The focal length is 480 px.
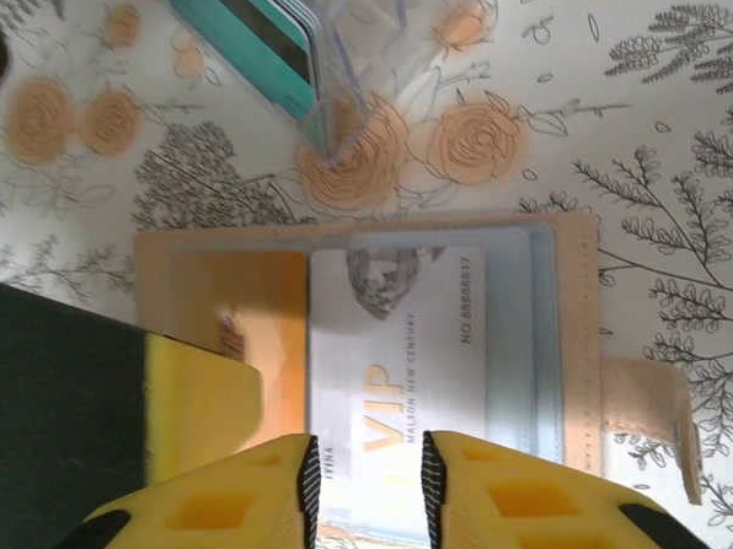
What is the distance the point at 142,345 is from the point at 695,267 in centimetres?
14.0

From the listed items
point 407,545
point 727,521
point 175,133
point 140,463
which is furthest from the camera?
point 175,133

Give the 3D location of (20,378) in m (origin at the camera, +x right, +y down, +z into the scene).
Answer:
(-0.054, 0.016, 0.074)

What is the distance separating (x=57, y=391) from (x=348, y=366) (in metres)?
0.087

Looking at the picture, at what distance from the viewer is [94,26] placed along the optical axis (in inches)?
7.80

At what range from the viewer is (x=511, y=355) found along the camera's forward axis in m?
0.136

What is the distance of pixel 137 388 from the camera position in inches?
3.23

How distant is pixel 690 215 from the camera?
132 millimetres

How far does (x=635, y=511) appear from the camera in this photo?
0.061m

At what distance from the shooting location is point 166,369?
0.085 meters

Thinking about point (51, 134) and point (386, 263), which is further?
point (51, 134)

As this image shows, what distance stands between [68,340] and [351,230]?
0.096 meters

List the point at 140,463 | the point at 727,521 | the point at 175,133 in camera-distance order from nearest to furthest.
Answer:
the point at 140,463 → the point at 727,521 → the point at 175,133

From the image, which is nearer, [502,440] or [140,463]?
[140,463]

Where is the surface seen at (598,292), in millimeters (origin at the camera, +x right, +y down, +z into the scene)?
(66, 5, 135)

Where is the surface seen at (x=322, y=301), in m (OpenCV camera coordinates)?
(-0.014, 0.009, 0.154)

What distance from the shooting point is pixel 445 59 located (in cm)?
15.4

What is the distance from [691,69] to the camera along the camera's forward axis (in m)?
0.133

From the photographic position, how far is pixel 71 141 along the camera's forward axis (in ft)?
0.657

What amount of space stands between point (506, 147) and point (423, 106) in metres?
0.030

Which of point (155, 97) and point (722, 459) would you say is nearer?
point (722, 459)

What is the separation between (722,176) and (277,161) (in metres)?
0.136

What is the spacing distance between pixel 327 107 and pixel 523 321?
8.2cm
